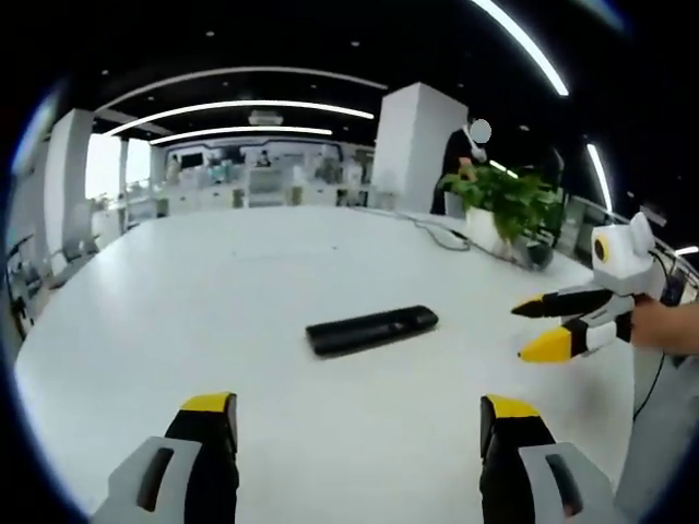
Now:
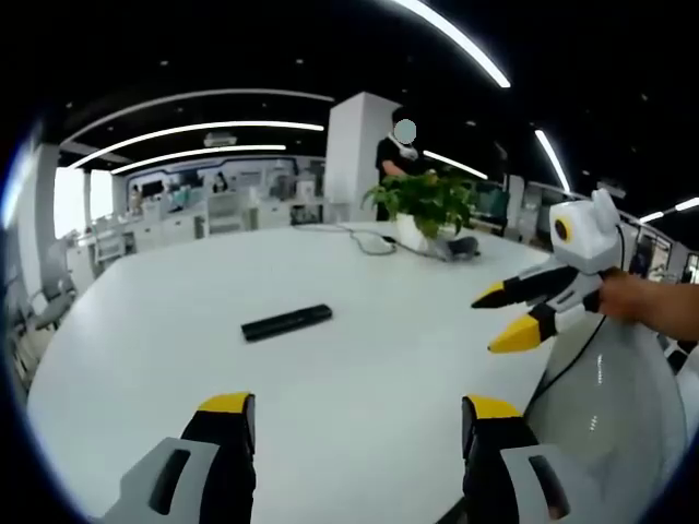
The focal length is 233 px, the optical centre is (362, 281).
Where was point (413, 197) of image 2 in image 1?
[498, 192]
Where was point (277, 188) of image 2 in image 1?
[324, 170]
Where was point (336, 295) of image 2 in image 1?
[430, 294]
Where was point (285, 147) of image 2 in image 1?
[332, 133]
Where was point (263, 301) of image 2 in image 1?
[334, 292]
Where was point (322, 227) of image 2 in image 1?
[381, 212]
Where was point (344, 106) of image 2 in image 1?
[397, 95]
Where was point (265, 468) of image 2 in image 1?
out of view
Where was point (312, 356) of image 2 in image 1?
[429, 388]
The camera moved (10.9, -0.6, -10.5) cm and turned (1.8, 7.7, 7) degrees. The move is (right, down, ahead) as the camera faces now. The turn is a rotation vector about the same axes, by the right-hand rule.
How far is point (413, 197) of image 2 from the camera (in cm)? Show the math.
Match in image 1: (498, 192)
Lens distortion: too large to triangulate
Depth by eye ≈ 71.3 cm
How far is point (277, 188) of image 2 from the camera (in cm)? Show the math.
Match in image 1: (324, 170)
Lens distortion: too large to triangulate
Depth by eye ≈ 328.3 cm
